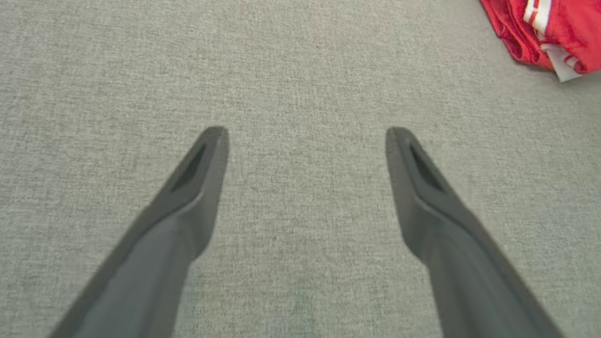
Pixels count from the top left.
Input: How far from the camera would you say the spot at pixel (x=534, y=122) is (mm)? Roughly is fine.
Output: 251 mm.
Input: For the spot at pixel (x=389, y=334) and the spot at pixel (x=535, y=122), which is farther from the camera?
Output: The spot at pixel (x=535, y=122).
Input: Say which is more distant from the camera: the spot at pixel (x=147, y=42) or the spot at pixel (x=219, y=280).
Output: The spot at pixel (x=147, y=42).
